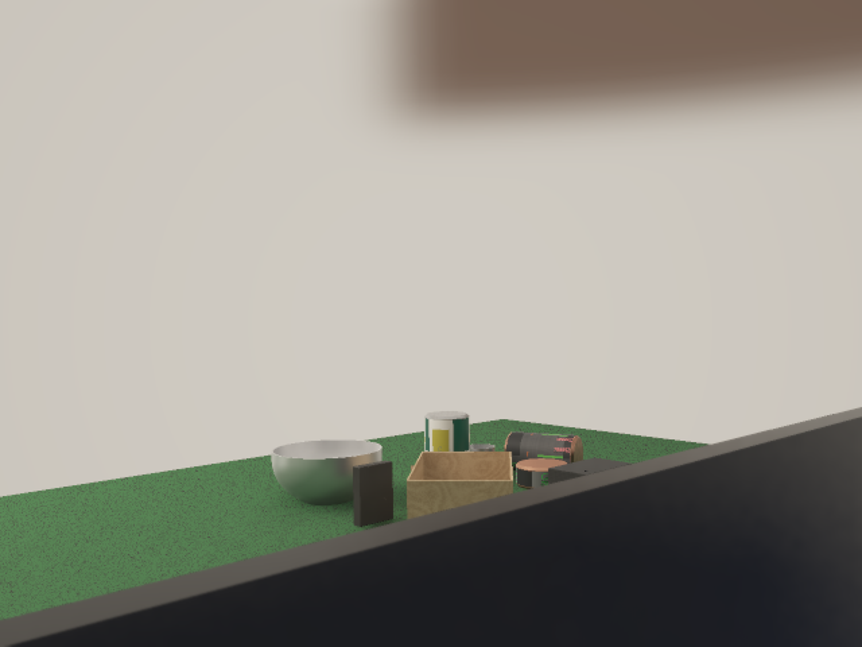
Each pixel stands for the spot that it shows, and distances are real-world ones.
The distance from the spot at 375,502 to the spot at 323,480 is 3.9 inches.
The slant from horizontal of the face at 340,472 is 81 deg.
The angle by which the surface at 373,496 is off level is 90 deg.
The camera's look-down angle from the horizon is 1 deg.
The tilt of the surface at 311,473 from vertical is 9 deg.
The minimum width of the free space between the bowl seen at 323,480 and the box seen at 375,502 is 2.4 inches.
